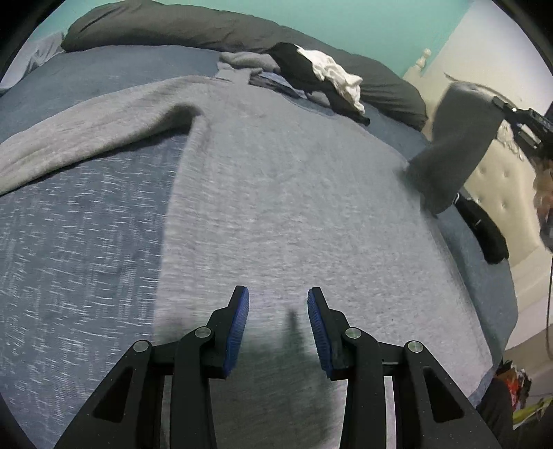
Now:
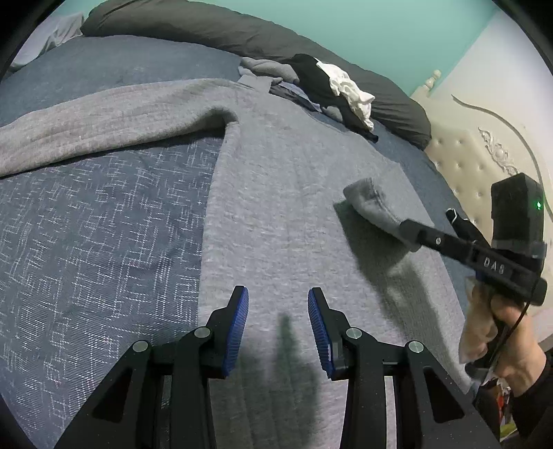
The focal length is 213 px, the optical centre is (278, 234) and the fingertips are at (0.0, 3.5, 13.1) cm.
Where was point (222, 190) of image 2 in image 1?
[183, 187]
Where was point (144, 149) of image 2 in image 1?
[112, 156]
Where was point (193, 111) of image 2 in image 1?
[160, 111]
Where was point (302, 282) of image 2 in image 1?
[275, 278]
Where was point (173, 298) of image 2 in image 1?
[136, 301]
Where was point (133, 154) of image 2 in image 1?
[101, 162]
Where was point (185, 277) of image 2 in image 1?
[148, 279]
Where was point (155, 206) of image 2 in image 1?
[120, 210]
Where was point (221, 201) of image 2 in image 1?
[181, 198]
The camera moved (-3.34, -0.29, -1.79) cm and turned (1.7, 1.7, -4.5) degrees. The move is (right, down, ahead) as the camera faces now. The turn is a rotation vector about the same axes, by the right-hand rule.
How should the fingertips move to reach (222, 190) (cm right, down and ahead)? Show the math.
Match in image 1: (183, 187)
Lens distortion: too large to triangulate
Depth: about 18.7 cm
Right of the camera = (x - centre x) * depth / focal length = (222 - 278) * 18.7 / 213 = -4.9 cm
Down from the camera = (y - centre y) * depth / focal length = (190 - 234) * 18.7 / 213 = -3.9 cm
From the fingertips = (right, down, depth) - fingertips = (-4.9, -3.9, 18.7) - (0.0, 3.5, 13.1) = (-4.9, -7.4, 5.6) cm
Between the fingers? no
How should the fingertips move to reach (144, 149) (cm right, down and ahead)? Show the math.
Match in image 1: (112, 156)
Lens distortion: too large to triangulate
Depth: about 17.6 cm
Right of the camera: about -13.8 cm
Down from the camera: about -8.7 cm
From the fingertips = (right, down, depth) - fingertips = (-13.8, -8.7, 17.6) - (0.0, 3.5, 13.1) = (-13.8, -12.2, 4.5) cm
Between the fingers? no
